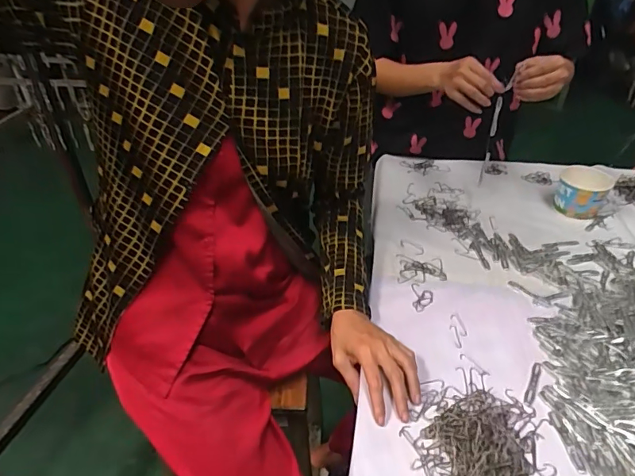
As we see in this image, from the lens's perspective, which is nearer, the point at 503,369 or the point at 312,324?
the point at 503,369

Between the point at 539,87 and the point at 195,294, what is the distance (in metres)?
0.623

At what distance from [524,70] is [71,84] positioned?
0.968 metres

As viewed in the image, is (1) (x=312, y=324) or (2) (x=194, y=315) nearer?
(2) (x=194, y=315)

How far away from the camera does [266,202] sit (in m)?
0.625

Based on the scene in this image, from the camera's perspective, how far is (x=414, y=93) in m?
0.888

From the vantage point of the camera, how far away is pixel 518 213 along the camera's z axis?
33.74 inches

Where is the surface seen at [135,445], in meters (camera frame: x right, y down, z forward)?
(-0.504, 0.576, 1.283)

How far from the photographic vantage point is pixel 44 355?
155.9 cm

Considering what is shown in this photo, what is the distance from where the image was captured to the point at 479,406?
20.47 inches

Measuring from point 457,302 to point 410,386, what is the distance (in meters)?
0.184

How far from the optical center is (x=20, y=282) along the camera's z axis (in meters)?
1.990

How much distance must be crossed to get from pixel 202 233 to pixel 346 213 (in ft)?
0.744

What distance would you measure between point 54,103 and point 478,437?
45.82 inches

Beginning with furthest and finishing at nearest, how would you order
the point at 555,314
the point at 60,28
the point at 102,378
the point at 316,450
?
the point at 102,378 → the point at 316,450 → the point at 555,314 → the point at 60,28

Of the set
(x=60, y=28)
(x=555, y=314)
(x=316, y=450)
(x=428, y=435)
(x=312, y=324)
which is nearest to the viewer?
(x=428, y=435)

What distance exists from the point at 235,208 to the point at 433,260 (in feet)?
1.118

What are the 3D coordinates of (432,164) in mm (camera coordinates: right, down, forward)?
(264, -168, 1022)

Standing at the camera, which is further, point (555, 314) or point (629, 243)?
point (629, 243)

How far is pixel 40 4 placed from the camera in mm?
535

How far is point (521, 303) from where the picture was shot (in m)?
0.660

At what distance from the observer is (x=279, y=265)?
71.0 cm

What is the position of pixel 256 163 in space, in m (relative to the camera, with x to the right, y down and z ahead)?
(-0.077, -0.096, 0.582)
